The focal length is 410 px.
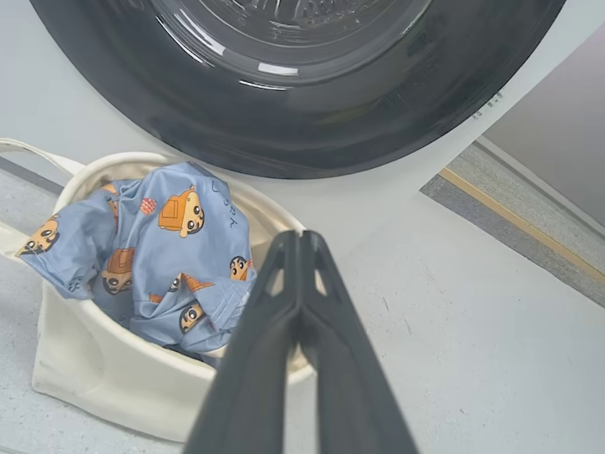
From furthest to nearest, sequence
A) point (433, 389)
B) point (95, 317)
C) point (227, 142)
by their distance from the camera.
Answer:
point (433, 389), point (227, 142), point (95, 317)

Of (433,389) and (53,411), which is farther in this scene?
(433,389)

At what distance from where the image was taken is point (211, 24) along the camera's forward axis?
0.43m

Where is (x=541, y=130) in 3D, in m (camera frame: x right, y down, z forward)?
(0.867, -0.349, 1.433)

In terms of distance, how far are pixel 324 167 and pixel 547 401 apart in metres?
0.92

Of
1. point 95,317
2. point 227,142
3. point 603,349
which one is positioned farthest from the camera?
point 603,349

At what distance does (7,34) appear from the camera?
0.44m

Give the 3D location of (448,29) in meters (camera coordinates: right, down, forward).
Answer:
(0.130, -0.175, 0.349)

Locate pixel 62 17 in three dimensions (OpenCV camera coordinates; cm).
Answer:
(-23.3, -20.2, 38.1)

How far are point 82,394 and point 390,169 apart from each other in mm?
418

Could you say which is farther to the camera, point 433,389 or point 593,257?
point 593,257

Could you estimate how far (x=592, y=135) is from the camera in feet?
4.61

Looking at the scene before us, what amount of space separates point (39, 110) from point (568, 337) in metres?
1.43

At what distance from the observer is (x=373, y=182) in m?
0.52

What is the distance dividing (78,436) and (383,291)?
2.039 ft

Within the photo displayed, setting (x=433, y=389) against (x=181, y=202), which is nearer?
(x=181, y=202)

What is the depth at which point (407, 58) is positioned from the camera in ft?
1.24

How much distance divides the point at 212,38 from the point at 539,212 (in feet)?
4.39

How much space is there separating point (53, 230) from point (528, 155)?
160.0 cm

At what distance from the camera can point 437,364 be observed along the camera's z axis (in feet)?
2.83

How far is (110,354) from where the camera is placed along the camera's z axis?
0.37m

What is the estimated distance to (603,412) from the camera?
3.601 ft

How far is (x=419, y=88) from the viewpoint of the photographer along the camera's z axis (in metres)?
0.39
